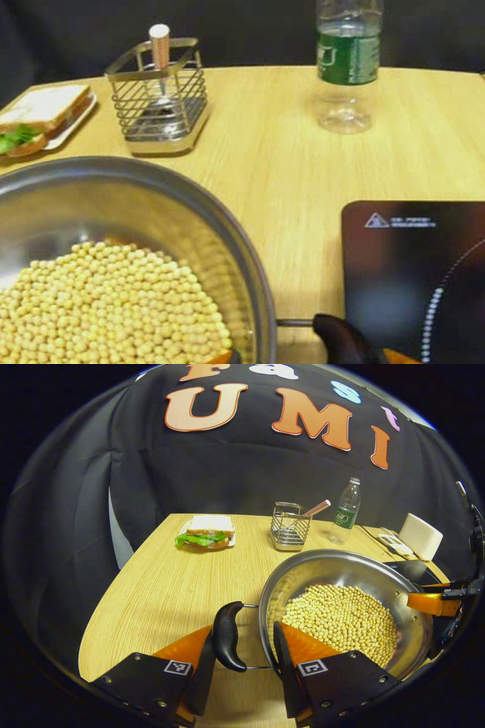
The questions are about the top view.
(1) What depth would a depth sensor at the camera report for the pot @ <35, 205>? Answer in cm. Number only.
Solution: 26.5
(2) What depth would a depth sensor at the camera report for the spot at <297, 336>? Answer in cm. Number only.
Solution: 22.2
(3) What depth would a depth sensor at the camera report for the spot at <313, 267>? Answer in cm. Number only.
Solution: 27.2
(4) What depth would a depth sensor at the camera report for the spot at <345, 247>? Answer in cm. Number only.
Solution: 22.2
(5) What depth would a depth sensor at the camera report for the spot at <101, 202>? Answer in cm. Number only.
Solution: 26.7
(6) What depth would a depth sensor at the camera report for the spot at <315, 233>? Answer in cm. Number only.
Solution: 30.1
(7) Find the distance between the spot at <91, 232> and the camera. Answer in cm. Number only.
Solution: 27.6
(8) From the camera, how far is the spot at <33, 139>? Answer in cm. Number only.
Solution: 42.7
